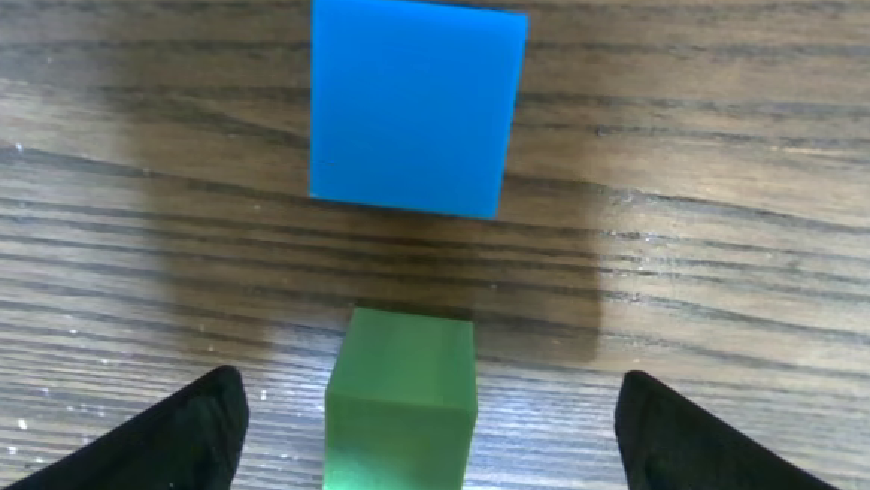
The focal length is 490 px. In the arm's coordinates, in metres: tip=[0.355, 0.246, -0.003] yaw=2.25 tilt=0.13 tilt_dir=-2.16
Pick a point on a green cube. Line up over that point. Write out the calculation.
Green cube: pixel (399, 402)
Where the gripper would land: (428, 392)
Gap right in the image ≈ -0.005 m
Gap up in the image ≈ 0.010 m (as if seen from straight overhead; perspective puts the point's pixel below the landing spot)
Image right, in the arm's axes = (cos(yaw), sin(yaw)) = (cos(2.25), sin(2.25)) = (-0.628, 0.778)
Image up, in the arm's axes = (-sin(yaw), cos(yaw)) = (-0.778, -0.628)
Move = gap right × image right + gap up × image up = -0.005 × (-0.628, 0.778) + 0.010 × (-0.778, -0.628) = (-0.005, -0.010) m
Target = tip + move = (0.355, 0.246) + (-0.005, -0.010) = (0.350, 0.236) m
Length of the move = √((-0.005)² + (-0.010)²) = 0.011 m
Lined up before moving (within 0.02 m)? 0.011 < 0.02, so yes
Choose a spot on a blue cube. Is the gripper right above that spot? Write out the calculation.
Blue cube: pixel (418, 103)
Where the gripper would land: (428, 392)
Gap right in the image ≈ -0.002 m
Gap up in the image ≈ 0.058 m
Image right, in the arm's axes = (cos(yaw), sin(yaw)) = (cos(2.25), sin(2.25)) = (-0.628, 0.778)
Image up, in the arm's axes = (-sin(yaw), cos(yaw)) = (-0.778, -0.628)
Move = gap right × image right + gap up × image up = -0.002 × (-0.628, 0.778) + 0.058 × (-0.778, -0.628) = (-0.044, -0.038) m
Target = tip + move = (0.355, 0.246) + (-0.044, -0.038) = (0.311, 0.208) m
Length of the move = √((-0.044)² + (-0.038)²) = 0.058 m
Lined up (within 0.02 m)? 0.058 ≥ 0.02, so no
